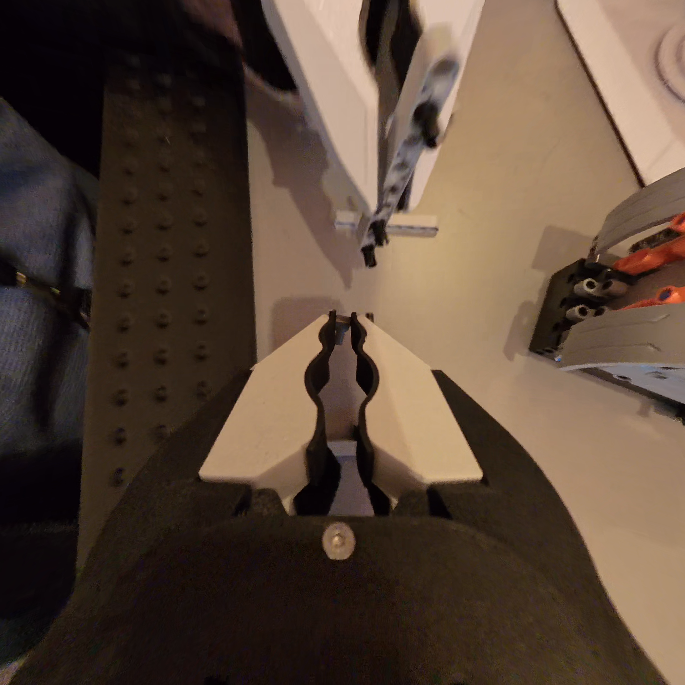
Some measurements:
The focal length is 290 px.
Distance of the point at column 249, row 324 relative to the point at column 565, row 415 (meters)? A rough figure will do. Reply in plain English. The actual distance between the point at column 565, row 415 and the point at column 249, row 324 is close to 0.20 meters.
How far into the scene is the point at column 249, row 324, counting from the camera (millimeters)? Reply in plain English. The distance between the lens and the point at column 249, row 324 is 184 millimeters.
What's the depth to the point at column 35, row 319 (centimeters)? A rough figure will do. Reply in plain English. Along the camera's viewing axis, the point at column 35, row 319 is 17 centimeters out.
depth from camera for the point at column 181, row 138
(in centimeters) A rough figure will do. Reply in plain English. From the viewpoint of this photo, the point at column 181, row 138 is 19 centimeters away.
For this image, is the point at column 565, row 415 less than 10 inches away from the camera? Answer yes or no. Yes.
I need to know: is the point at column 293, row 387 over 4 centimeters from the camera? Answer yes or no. Yes.
